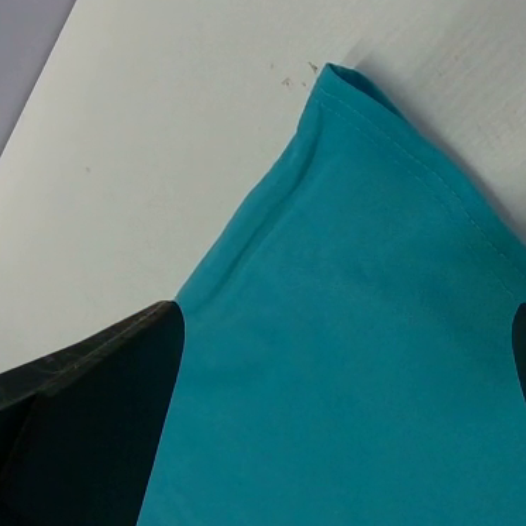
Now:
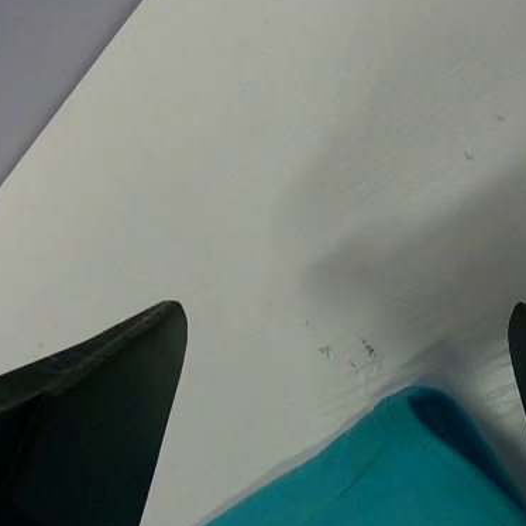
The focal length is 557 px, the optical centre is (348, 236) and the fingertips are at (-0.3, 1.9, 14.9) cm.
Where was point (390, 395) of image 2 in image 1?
[320, 73]
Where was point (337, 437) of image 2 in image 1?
[294, 134]
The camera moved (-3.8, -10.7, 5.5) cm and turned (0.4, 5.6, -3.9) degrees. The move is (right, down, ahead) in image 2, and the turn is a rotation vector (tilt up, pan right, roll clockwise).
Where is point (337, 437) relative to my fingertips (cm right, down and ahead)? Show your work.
Same point in image 1: (294, 134)
Lens distortion: small
Corrected for the turn = (294, 134) rotated by (-0.4, -5.6, 3.9) degrees = (246, 131)
Shift in y = 131 - 437 = -306 px
Pixels from centre = 131 - 236 = -105 px
Depth = (focal length * move down - pixels from centre * move ahead) / shift = (557 * (-10.7) - (-105) * 5.5) / (-306) = (-5959.9 - (-577.5)) / (-306) = -5382.4 / (-306) = 17.6 cm
Right of the camera = (x - centre x) * depth / focal length = (337 - 348) * 17.6 / 557 = -0.3 cm
Down from the camera = (y - centre y) * depth / focal length = (437 - 236) * 17.6 / 557 = 6.4 cm
From the fingertips = (right, down, depth) - fingertips = (-0.3, 6.4, 17.6) - (-0.3, 1.9, 14.9) = (0.0, 4.5, 2.7) cm
Would the fingertips close on that exact spot? no
